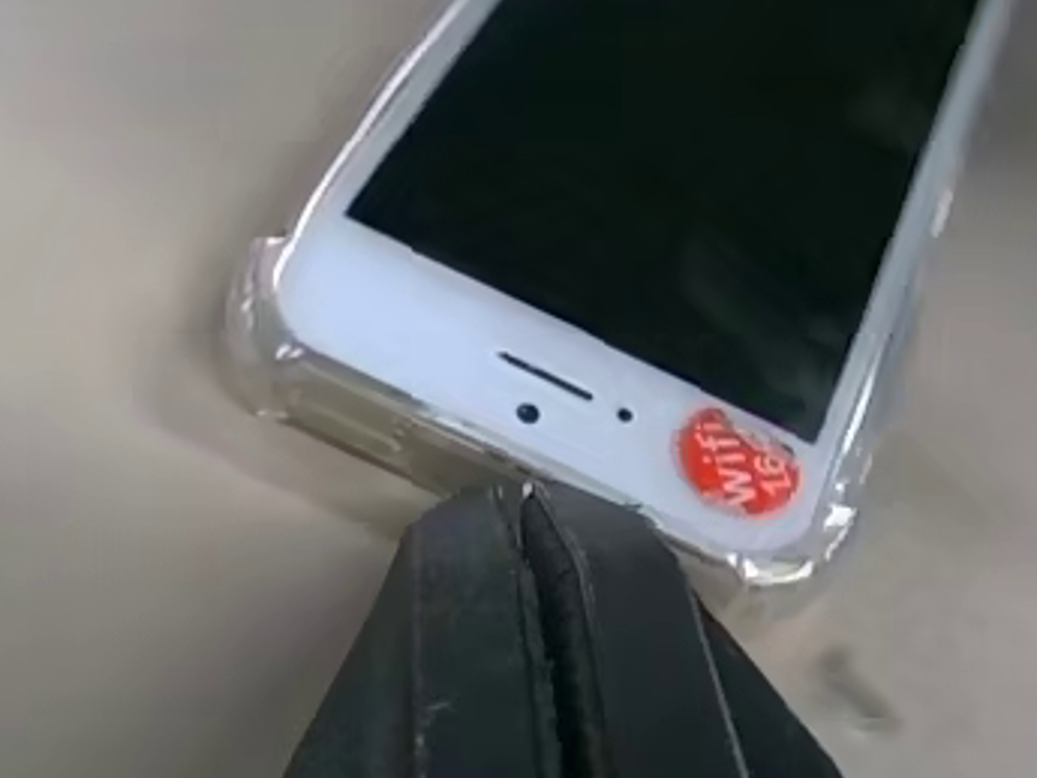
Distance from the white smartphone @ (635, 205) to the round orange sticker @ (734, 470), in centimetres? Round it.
3
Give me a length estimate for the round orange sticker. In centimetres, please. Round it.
1
